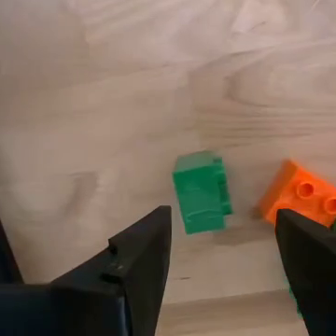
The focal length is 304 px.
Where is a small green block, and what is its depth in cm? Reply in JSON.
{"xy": [200, 190], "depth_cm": 14.1}
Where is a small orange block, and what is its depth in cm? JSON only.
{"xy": [303, 192], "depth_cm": 15.7}
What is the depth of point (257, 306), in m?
0.197
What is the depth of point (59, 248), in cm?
18.7
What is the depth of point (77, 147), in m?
0.168
